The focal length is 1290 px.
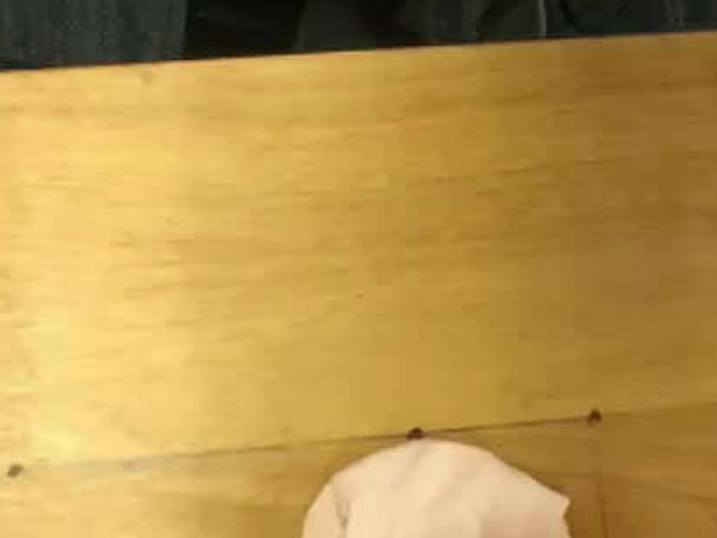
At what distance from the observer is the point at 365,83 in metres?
0.493

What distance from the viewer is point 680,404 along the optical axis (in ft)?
1.604

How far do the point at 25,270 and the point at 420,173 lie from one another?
14.9 cm

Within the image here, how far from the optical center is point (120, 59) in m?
1.423

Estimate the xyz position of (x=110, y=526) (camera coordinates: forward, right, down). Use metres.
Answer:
(0.451, -0.089, 0.092)

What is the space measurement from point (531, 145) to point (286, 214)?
0.317 feet

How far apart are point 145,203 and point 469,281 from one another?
12.3 centimetres

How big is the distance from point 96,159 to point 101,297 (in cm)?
5.0

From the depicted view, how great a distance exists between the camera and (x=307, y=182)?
48.3cm

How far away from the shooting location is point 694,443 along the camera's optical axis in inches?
19.17

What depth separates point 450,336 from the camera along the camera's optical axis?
1.579 ft

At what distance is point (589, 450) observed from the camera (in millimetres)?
481

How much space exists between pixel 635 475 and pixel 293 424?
0.130 m

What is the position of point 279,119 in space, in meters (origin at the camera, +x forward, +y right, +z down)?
(0.486, -0.029, -0.054)

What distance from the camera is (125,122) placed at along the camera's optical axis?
0.477 m

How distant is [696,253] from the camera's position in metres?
0.500

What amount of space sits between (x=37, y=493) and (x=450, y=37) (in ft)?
3.363

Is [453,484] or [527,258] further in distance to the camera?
[527,258]

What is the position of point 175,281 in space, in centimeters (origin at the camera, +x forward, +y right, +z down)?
(47.0, -6.7, 0.5)
